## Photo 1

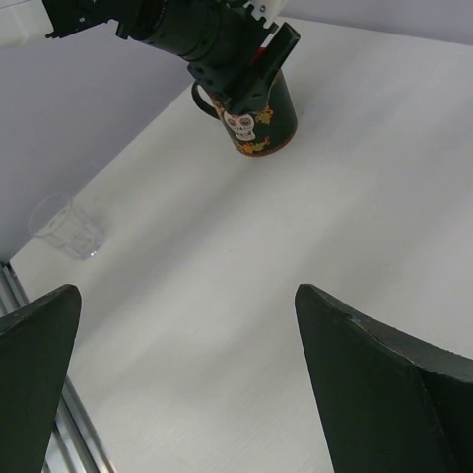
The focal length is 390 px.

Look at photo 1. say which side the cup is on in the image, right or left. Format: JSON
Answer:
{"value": "left"}
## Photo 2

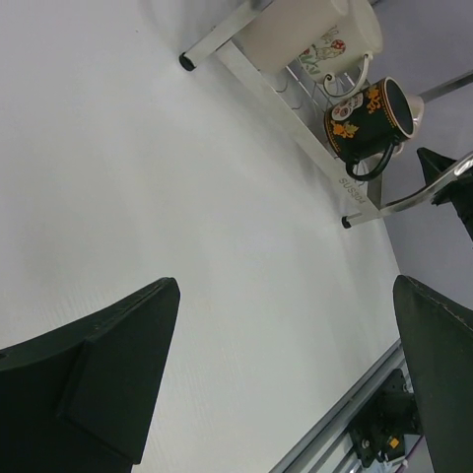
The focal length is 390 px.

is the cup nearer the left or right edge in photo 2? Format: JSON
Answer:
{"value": "right"}
